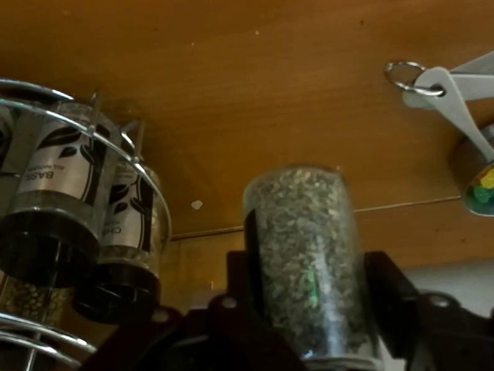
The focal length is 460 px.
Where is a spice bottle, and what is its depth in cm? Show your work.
Location: (302, 243)
Endpoints: (260, 284), (362, 263)
Size in the image = √((362 - 260)² + (284 - 263)²) = 104 px
Actual size ≈ 3.7 cm
Depth = focal length × actual size / size in the image = 460 × 3.7 / 104 = 16.4 cm
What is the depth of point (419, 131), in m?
0.28
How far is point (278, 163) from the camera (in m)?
0.31
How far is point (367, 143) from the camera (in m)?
0.29
